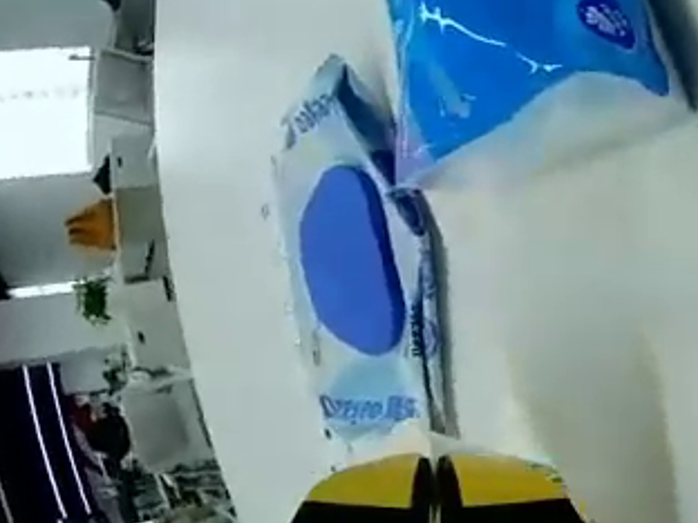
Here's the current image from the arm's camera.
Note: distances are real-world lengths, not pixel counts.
measured distance the spot at pixel column 173, row 432 to the spot at pixel column 596, row 150: 126.4 inches
range to the spot at pixel column 638, row 197: 5.6 inches
the spot at pixel column 383, row 407 observed depth: 10.6 inches
range to the spot at pixel column 86, row 305: 136.0 inches
the spot at pixel column 596, row 150 depth value: 6.0 inches
the spot at pixel column 410, row 474 camera range: 3.8 inches
measured distance the spot at pixel column 638, row 197 to the spot at pixel column 361, row 340: 7.0 inches
more distant of the spot at pixel column 173, row 432 / the spot at pixel column 361, row 340: the spot at pixel column 173, row 432
